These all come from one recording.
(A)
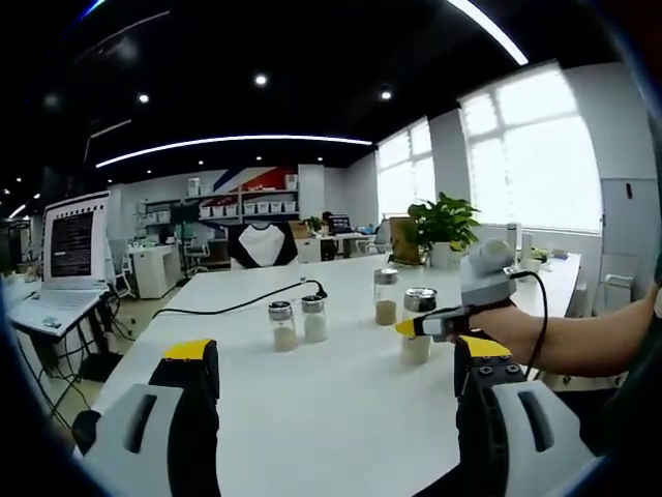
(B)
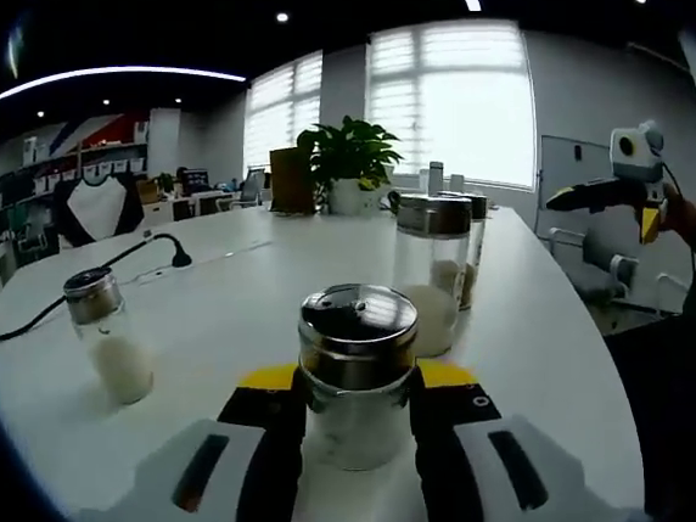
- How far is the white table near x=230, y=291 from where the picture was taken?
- 296 mm.
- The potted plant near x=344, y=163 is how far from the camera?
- 836 mm.
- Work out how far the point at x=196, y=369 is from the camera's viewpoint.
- 160 mm.
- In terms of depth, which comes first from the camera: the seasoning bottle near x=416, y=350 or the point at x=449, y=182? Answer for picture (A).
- The seasoning bottle near x=416, y=350.
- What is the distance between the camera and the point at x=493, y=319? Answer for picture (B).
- 231 mm.
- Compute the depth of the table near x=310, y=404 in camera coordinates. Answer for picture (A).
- 234 mm.
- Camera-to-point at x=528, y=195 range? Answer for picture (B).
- 1759 mm.
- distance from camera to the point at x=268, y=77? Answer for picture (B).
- 3173 mm.
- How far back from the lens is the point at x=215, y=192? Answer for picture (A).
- 4758 mm.
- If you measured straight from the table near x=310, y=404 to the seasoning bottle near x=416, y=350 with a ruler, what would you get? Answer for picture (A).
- 182 mm.
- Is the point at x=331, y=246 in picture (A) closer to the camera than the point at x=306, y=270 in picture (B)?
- No.
